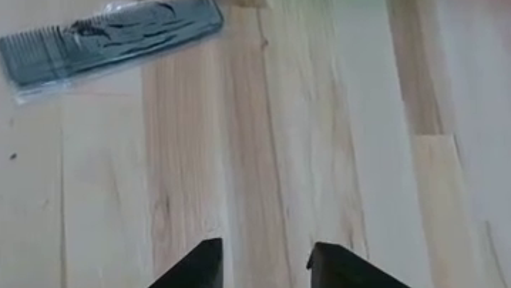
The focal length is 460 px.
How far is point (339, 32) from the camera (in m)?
0.309
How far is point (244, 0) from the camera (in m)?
0.292
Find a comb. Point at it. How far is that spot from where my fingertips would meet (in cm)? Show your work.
Where the fingertips would meet: at (269, 256), depth ≈ 10.9 cm
Comb: at (50, 54), depth ≈ 24.8 cm
Ahead = object depth − fingertip depth = 24.8 − 10.9 = 13.9 cm
Right of the fingertips ≈ -10.4 cm
Down from the fingertips ≈ -8.4 cm
Distance = √(ahead² + right² + down²) = √(13.9² + (-10.4)² + (-8.4)²) = 19.3 cm
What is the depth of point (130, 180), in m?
0.249
